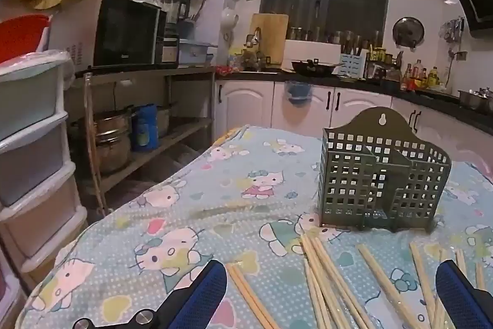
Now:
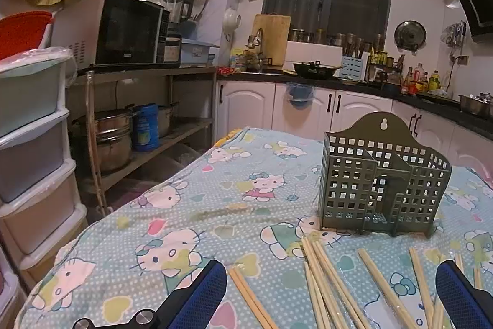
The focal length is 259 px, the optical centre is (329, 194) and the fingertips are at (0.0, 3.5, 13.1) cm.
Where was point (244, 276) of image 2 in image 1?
[244, 274]
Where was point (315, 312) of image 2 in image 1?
[315, 310]
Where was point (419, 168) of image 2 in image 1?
[419, 163]
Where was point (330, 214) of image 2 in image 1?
[330, 210]
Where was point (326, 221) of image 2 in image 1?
[325, 217]
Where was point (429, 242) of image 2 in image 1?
[430, 237]
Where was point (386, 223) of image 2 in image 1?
[386, 218]
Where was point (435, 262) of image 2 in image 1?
[436, 257]
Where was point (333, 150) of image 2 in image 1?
[332, 146]
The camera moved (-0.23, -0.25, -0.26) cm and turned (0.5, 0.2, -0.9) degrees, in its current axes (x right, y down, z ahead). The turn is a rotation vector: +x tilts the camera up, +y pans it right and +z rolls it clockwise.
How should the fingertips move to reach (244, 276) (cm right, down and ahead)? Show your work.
In image 1: (244, 274)
Lens distortion: small
Corrected for the turn = (244, 274) rotated by (-0.5, -0.2, 0.9) degrees = (241, 275)
Disparity in x = 241 - 244 = -3 px, too small to triangulate
Depth ≈ 25.1 cm
Right of the camera ≈ -8.9 cm
Down from the camera ≈ 8.6 cm
Offset = (right, down, depth) - fingertips = (-8.9, 8.6, 25.1) - (0.0, 3.5, 13.1) = (-8.9, 5.1, 12.0) cm
If I closed now, would that point be between the fingertips? no
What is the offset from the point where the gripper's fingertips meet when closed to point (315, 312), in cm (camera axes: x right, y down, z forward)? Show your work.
In image 1: (315, 310)
Lens distortion: small
Corrected for the turn = (315, 310) rotated by (-0.5, -0.2, 0.9) degrees = (312, 313)
Disparity in x = 312 - 315 = -3 px, too small to triangulate
Depth ≈ 22.3 cm
Right of the camera ≈ -1.3 cm
Down from the camera ≈ 11.0 cm
Offset = (right, down, depth) - fingertips = (-1.3, 11.0, 22.3) - (0.0, 3.5, 13.1) = (-1.3, 7.5, 9.2) cm
If I closed now, would that point be between the fingertips? no
